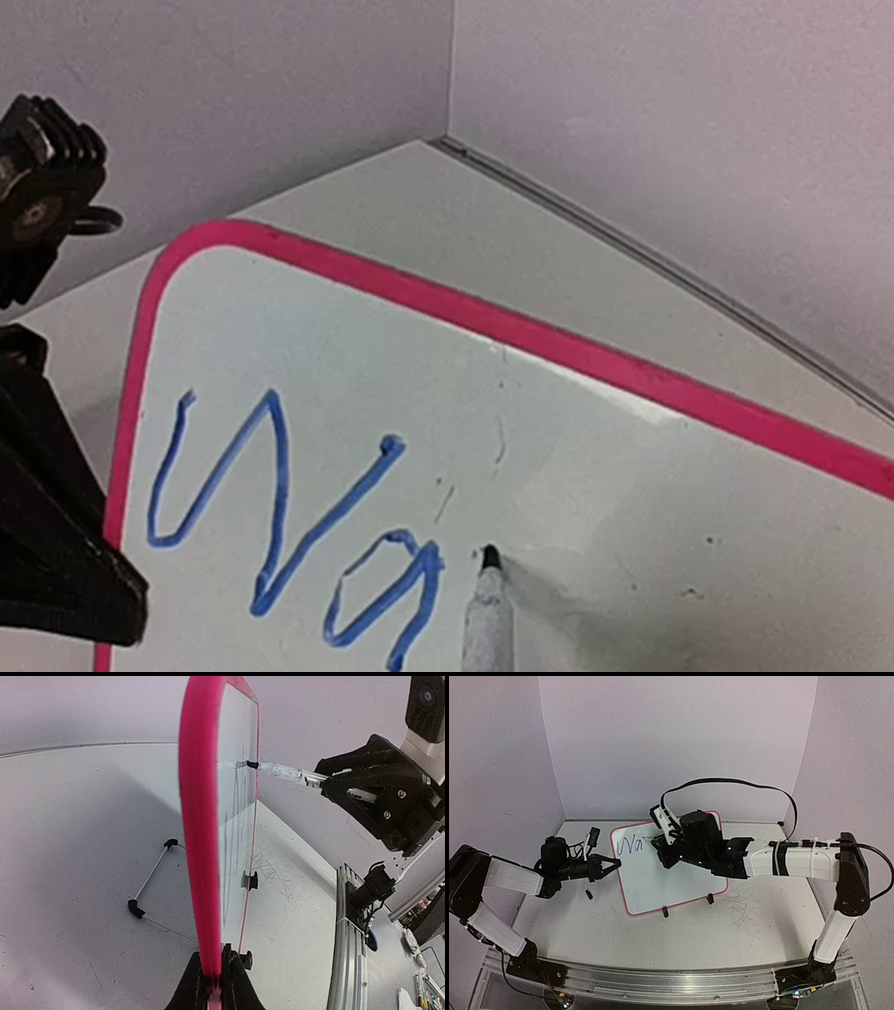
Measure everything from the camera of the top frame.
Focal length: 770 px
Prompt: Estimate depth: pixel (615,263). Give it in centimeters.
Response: 59.2 cm

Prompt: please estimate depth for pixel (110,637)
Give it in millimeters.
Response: 176 mm

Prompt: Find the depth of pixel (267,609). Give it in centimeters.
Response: 16.2 cm

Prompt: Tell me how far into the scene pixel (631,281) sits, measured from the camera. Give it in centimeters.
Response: 57.5 cm

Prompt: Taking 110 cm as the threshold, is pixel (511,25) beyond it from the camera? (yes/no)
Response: No

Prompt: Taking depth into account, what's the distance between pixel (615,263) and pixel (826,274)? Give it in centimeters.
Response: 16.3 cm

